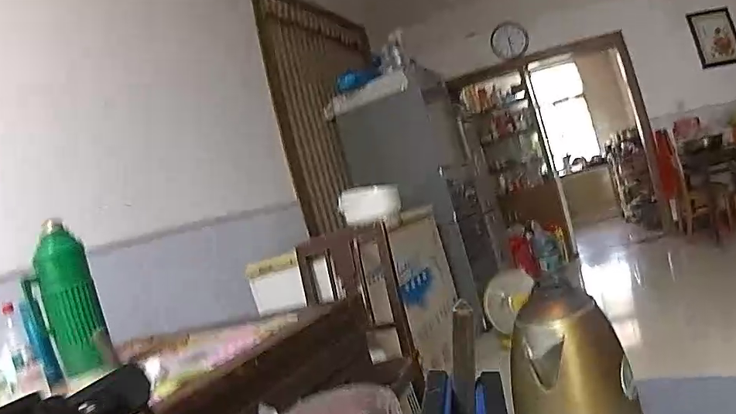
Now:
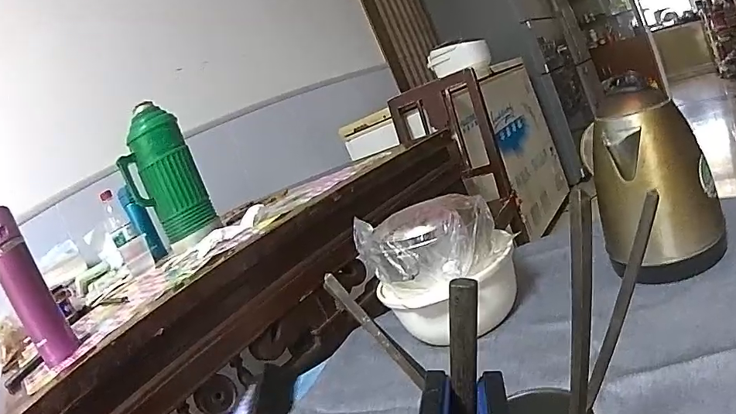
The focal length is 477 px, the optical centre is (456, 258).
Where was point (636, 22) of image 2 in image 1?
[545, 169]
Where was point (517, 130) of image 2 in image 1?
[422, 282]
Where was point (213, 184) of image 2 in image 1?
[116, 309]
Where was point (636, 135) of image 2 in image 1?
[559, 345]
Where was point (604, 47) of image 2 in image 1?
[512, 194]
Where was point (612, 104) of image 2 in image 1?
[535, 307]
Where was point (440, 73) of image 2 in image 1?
[350, 218]
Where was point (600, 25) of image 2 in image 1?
[510, 171]
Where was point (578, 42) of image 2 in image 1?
[487, 189]
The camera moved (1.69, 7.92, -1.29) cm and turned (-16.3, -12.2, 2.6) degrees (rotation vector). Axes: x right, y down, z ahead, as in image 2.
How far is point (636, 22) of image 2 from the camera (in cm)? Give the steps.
In image 1: (545, 169)
Lens distortion: too large to triangulate
Depth by eye ≈ 394.6 cm
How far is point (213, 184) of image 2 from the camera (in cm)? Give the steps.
In image 1: (116, 309)
Lens distortion: too large to triangulate
Depth by eye ≈ 159.9 cm
